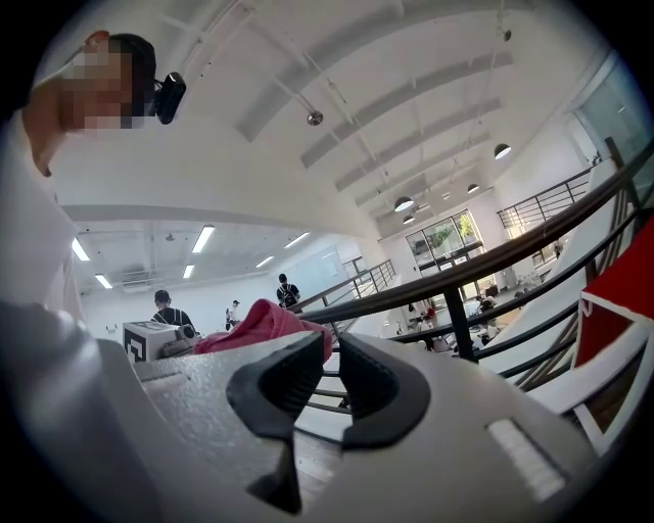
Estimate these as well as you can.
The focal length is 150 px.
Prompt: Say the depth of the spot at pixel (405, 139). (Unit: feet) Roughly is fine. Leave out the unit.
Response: 9

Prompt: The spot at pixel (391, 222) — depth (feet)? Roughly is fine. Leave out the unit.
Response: 19

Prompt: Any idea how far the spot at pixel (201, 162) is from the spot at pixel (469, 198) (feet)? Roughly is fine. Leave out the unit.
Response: 24

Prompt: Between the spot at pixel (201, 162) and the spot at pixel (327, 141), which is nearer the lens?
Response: spot at pixel (201, 162)

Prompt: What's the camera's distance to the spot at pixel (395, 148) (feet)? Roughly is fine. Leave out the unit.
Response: 10

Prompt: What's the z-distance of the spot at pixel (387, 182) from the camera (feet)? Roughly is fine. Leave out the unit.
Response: 13

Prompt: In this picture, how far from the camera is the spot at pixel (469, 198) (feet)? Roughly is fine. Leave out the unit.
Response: 14

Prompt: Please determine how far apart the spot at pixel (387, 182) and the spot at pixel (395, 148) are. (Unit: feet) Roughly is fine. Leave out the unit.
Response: 4

